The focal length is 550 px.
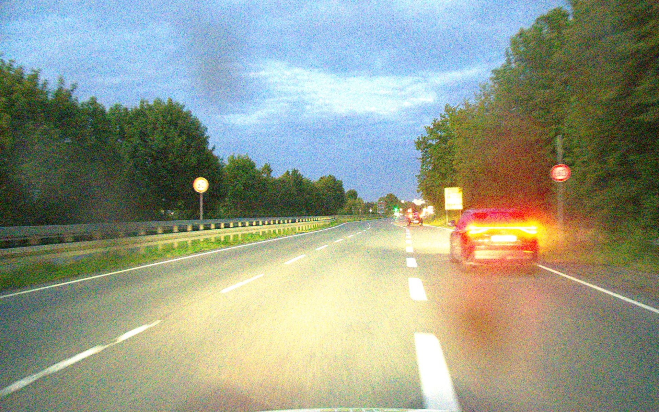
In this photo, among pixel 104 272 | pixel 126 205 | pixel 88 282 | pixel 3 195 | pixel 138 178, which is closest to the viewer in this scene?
pixel 88 282

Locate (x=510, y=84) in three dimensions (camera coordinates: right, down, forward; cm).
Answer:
(1279, -818, 4030)

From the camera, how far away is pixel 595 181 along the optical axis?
79.2 ft

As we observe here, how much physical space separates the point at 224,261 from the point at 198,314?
28.7ft

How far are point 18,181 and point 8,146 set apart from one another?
355cm

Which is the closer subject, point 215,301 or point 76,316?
point 76,316

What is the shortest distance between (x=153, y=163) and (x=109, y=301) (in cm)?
5186

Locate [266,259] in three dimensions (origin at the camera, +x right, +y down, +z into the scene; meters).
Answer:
(-2.18, 1.71, 17.58)

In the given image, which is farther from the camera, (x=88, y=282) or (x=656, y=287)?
(x=88, y=282)

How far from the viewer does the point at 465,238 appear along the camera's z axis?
13.5 meters

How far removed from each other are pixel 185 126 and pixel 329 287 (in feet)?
155

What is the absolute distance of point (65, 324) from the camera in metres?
7.39

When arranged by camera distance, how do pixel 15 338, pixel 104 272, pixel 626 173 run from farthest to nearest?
1. pixel 626 173
2. pixel 104 272
3. pixel 15 338

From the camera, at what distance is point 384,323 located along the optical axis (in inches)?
299

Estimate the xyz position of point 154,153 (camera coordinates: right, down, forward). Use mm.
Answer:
(-17677, -4601, 54315)

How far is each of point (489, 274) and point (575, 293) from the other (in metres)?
3.18

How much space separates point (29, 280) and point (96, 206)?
37966 mm

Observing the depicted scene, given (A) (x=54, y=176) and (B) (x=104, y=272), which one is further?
(A) (x=54, y=176)

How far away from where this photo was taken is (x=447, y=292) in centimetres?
1057

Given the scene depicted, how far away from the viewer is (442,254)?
20110mm

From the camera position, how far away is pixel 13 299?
31.3 feet

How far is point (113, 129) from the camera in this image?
178 feet

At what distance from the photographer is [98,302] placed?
9.22 metres
